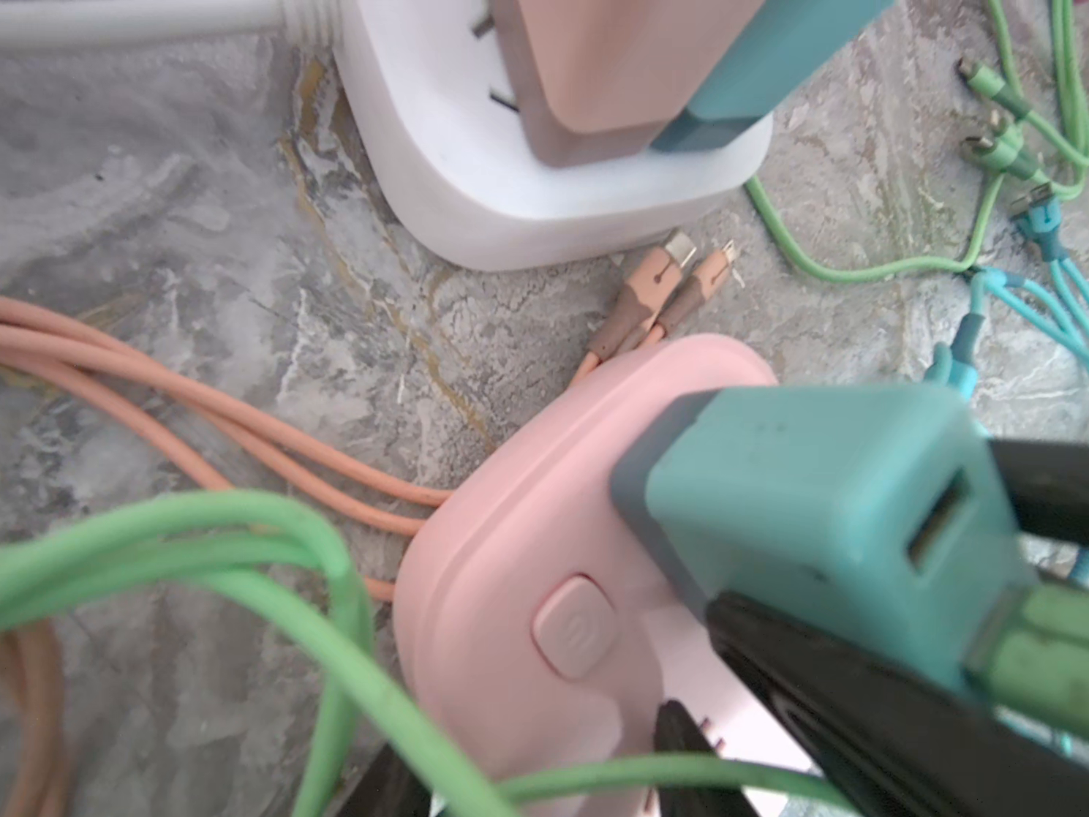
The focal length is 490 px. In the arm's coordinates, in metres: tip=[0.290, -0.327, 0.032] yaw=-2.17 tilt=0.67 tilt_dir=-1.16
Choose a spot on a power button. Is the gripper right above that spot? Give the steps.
Power button: at (577, 626)
Going straight down, the gripper lands at: (538, 733)
Offset right in the image ≈ 0.003 m
Offset up in the image ≈ 0.020 m
Image right, in the arm's axes = (cos(yaw), sin(yaw)) = (cos(-2.17), sin(-2.17)) = (-0.564, -0.826)
Image up, in the arm's axes = (-sin(yaw), cos(yaw)) = (0.826, -0.564)
Move = offset right × image right + offset up × image up = 0.003 × (-0.564, -0.826) + 0.020 × (0.826, -0.564) = (0.015, -0.014) m
Goal = tip + move = (0.290, -0.327) + (0.015, -0.014) = (0.305, -0.341) m
Distance to move = √(0.015² + (-0.014)²) = 0.021 m
Lined up (within 0.02 m)? 0.021 ≥ 0.02, so no
